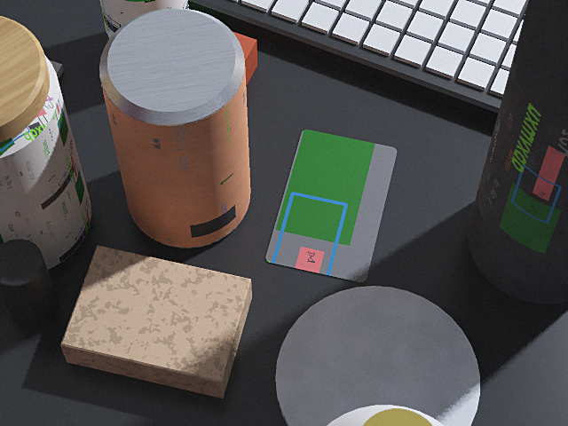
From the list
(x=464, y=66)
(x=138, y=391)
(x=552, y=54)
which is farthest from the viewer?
(x=464, y=66)

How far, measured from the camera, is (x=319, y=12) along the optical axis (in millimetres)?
696

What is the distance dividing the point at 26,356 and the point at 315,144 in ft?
0.635

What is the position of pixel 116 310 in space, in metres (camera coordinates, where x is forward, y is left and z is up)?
(0.596, 0.082, -0.048)

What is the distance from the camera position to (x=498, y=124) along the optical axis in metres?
0.550

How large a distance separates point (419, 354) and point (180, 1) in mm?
225

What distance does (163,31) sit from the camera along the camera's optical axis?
0.556 metres

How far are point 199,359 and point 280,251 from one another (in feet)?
0.274

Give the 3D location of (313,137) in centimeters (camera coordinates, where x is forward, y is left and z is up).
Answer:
(67.3, -1.6, 4.2)

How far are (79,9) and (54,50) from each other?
1.28 inches

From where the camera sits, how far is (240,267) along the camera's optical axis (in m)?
0.633

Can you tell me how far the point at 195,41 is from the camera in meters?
0.553

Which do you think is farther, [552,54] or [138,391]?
[138,391]

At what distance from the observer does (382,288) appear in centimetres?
62.2

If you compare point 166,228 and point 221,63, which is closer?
point 221,63

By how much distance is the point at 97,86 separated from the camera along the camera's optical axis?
69.1 centimetres

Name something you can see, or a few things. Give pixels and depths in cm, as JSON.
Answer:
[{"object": "card", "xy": [332, 206], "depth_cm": 65.0}, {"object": "can", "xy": [179, 124], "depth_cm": 53.6}]

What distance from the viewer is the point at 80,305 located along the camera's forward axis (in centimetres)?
59.7
